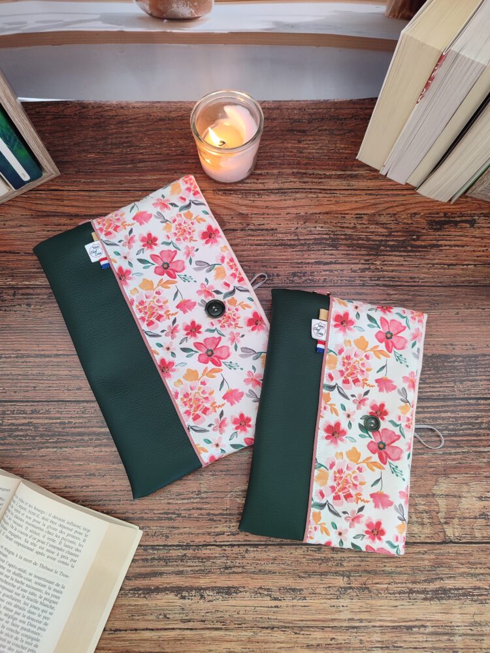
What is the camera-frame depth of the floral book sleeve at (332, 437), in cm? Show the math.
Opposite edges: (355, 300), (321, 545)
Physical span parallel to the image plane ~ 24.5 cm
Span in pixels = sqrt((355 - 321)**2 + (545 - 300)**2) = 247 px
Focal length ~ 470 px
Distance = focal length * physical span / span in pixels = 470 * 24.5 / 247 = 46.6 cm
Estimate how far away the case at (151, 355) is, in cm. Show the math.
Opposite edges: (114, 211), (223, 458)
Physical span parallel to the image plane ~ 28.2 cm
Span in pixels = sqrt((223 - 114)**2 + (458 - 211)**2) = 270 px
Distance = focal length * physical span / span in pixels = 470 * 28.2 / 270 = 49.1 cm
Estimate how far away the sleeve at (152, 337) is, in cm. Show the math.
Opposite edges: (119, 209), (221, 459)
Physical span parallel to the image plane ~ 28.1 cm
Span in pixels = sqrt((221 - 119)**2 + (459 - 209)**2) = 270 px
Distance = focal length * physical span / span in pixels = 470 * 28.1 / 270 = 48.9 cm
